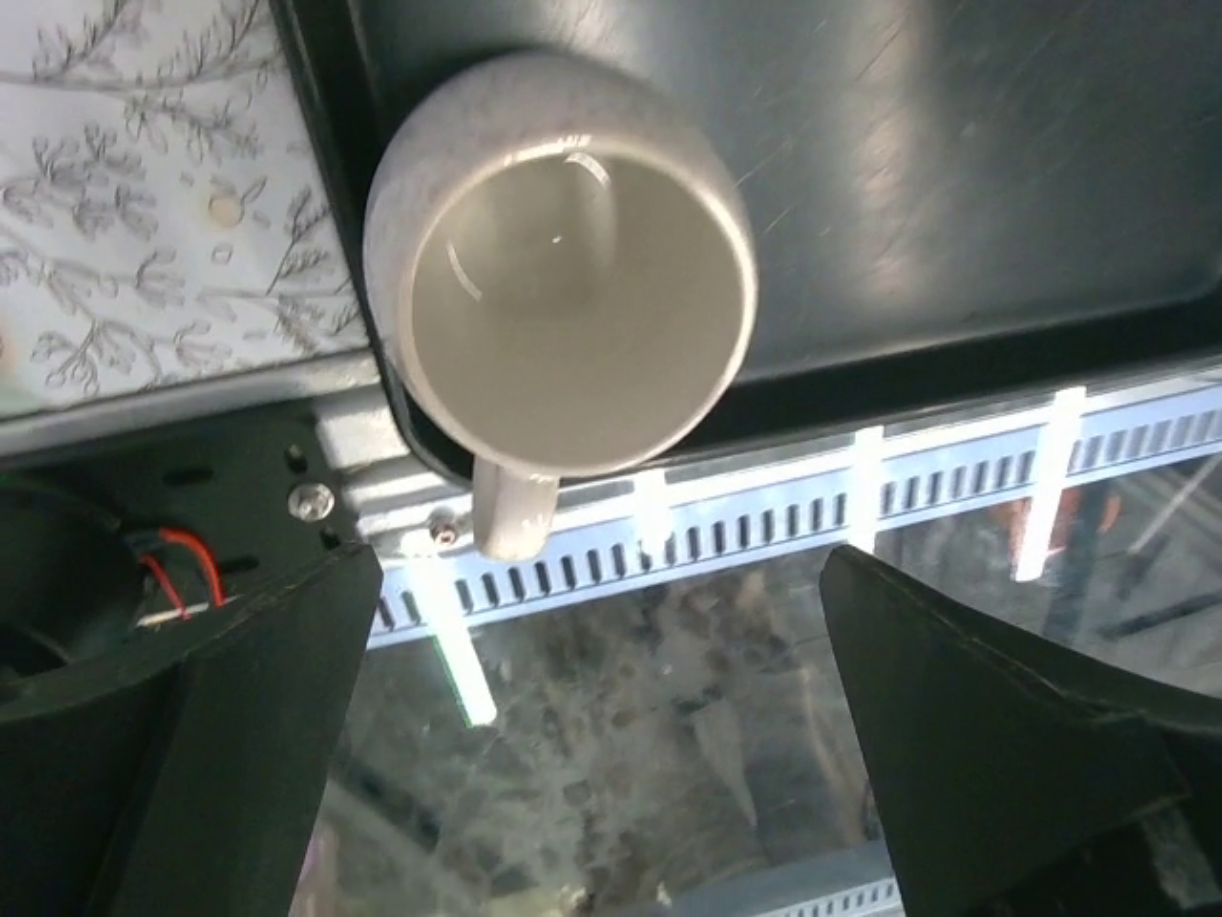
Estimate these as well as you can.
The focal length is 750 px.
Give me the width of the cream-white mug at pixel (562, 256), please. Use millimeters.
81 millimeters

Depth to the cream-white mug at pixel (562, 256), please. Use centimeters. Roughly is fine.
23 centimeters

